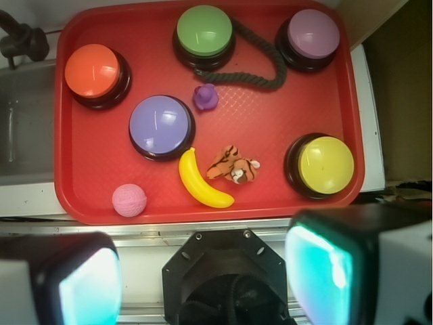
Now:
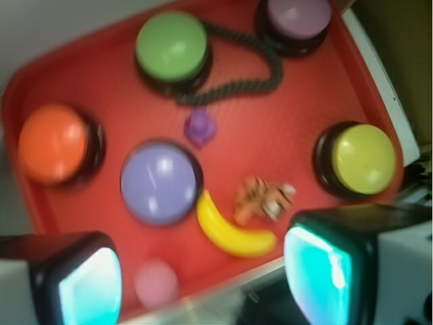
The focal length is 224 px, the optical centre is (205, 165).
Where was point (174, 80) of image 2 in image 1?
[197, 56]
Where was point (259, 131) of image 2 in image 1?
[250, 118]
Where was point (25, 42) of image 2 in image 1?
out of view
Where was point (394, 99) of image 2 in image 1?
[376, 133]
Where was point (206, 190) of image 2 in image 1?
[193, 147]
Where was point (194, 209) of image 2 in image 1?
[179, 158]
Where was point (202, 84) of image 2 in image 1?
[219, 67]
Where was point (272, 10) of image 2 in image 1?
[290, 28]
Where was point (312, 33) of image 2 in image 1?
[318, 55]
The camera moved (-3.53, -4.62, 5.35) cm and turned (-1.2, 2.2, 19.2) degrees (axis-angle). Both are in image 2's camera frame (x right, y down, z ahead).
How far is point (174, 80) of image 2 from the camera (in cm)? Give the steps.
Match in image 1: (197, 56)
Lens distortion: small
Corrected for the turn = (197, 56) rotated by (1.2, -2.2, -19.2) degrees = (152, 60)
Parallax in x = 152 - 174 = -22 px
Pixels from centre = 152 - 205 = -53 px
Depth = (focal length · move right - pixels from centre · move ahead) / parallax = (224 · (-3.53) - (-53) · 5.35) / (-22) = (-790.72 - (-283.55)) / (-22) = -507.17 / (-22) = 23.1 cm
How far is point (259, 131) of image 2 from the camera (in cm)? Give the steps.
Match in image 1: (250, 118)
Lens distortion: small
Corrected for the turn = (250, 118) rotated by (1.2, -2.2, -19.2) degrees = (223, 103)
Parallax in x = 223 - 259 = -36 px
Pixels from centre = 223 - 205 = 18 px
Depth = (focal length · move right - pixels from centre · move ahead) / parallax = (224 · (-3.53) - 18 · 5.35) / (-36) = (-790.72 - 96.3) / (-36) = -887.02 / (-36) = 24.6 cm
